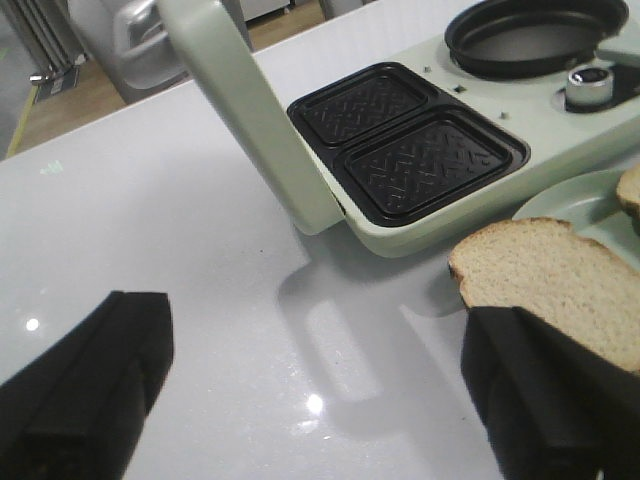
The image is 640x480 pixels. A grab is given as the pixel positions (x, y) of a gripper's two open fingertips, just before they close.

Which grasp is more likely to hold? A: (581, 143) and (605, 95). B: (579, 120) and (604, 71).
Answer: B

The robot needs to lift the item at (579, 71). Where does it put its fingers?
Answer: [[550, 96], [627, 93]]

